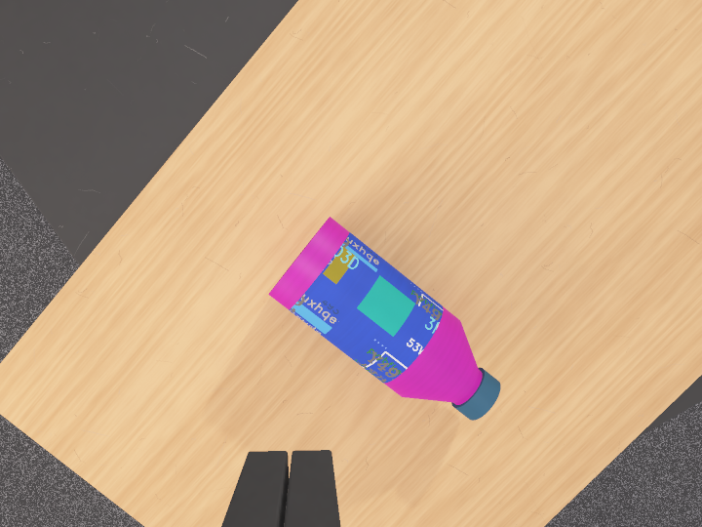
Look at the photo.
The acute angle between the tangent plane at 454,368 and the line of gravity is 55°.
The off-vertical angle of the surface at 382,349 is 74°.
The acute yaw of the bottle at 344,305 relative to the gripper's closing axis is 39°.
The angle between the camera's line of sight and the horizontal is 81°.
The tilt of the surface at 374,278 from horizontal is 43°.
